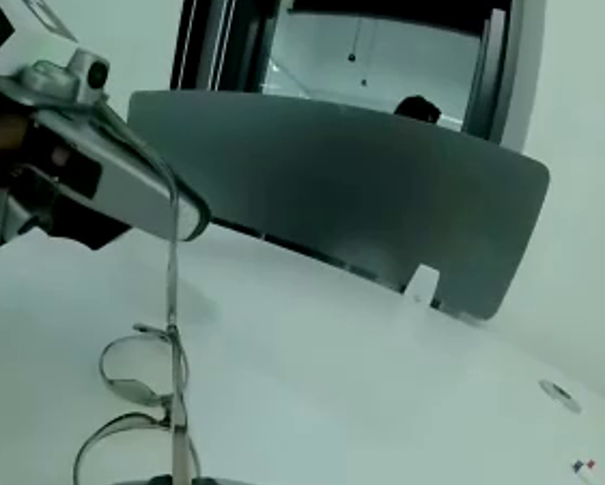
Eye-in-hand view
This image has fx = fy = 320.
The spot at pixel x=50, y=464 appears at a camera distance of 0.09 m.
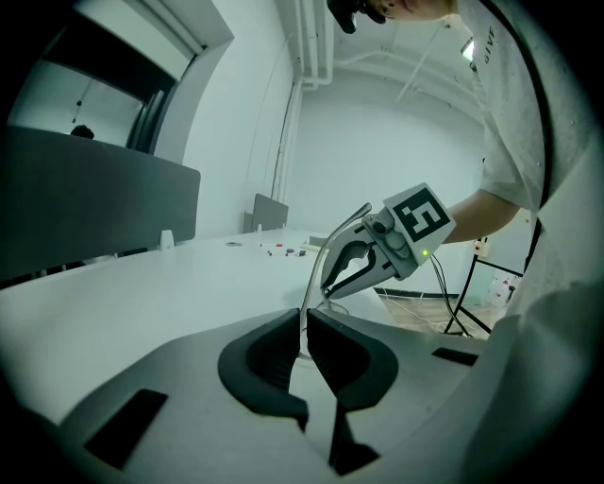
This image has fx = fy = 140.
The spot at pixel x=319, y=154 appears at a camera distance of 1.63 m.
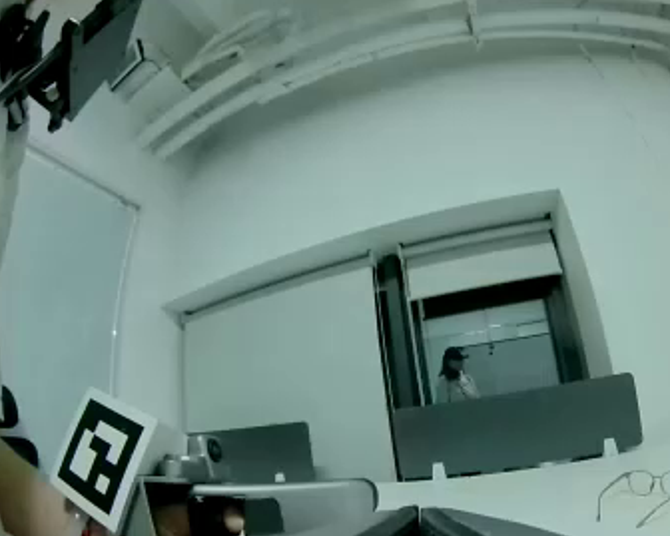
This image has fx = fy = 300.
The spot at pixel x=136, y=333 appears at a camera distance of 1.71 m.
